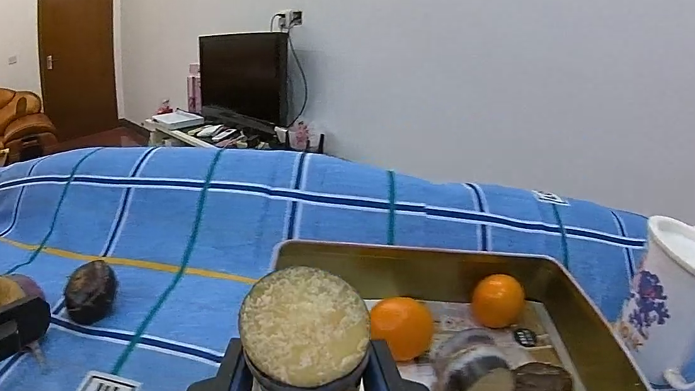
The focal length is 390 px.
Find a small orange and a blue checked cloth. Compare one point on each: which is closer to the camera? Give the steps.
Small orange: pixel (400, 321), depth ≈ 20.6 cm
Blue checked cloth: pixel (186, 224), depth ≈ 31.2 cm
Comparison: 20.6 < 31.2
Answer: small orange
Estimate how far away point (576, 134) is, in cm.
89.6
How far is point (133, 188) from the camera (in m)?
0.33
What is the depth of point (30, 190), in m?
0.34
